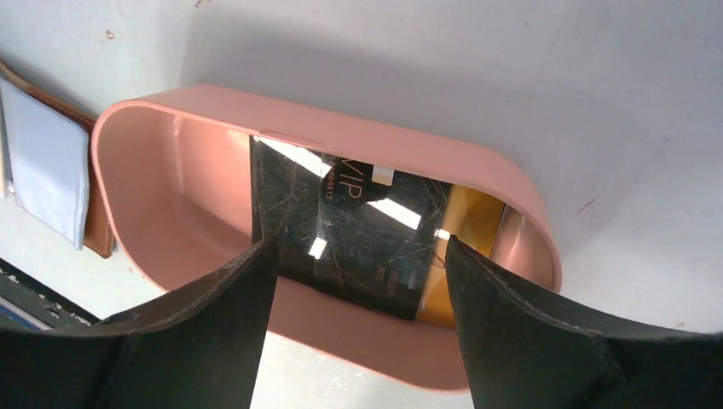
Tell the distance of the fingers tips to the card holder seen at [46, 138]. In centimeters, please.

19.9

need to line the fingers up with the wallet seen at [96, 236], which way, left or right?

left

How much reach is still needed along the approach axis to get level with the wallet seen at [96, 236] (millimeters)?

57

